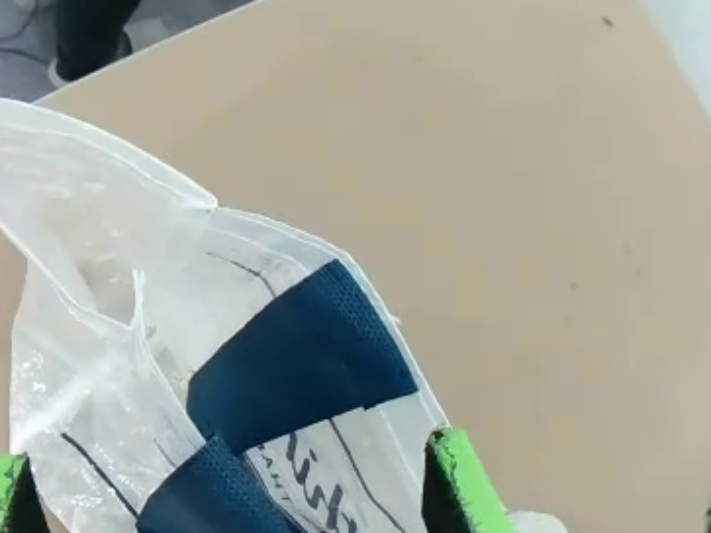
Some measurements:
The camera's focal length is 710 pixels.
Camera distance of the spot at <269, 116>?
[a] 28.2 centimetres
[b] 45.6 centimetres

b

Give me the direct distance from the spot at <612, 430> to the spot at <473, 377>.
[a] 6.4 centimetres
[b] 13.6 centimetres

b

depth check: the spot at <18, 510> beyond the spot at <473, 377>?
[a] Yes
[b] No

b

Tell me how far into the scene the spot at <637, 175> sits, measured from the camera.
[a] 87.1 centimetres
[b] 58.7 centimetres

b

how far the spot at <480, 320> from the spot at <637, 175>
[a] 22.2 centimetres
[b] 11.5 centimetres
[c] 82.3 centimetres
[d] 42.7 centimetres

a

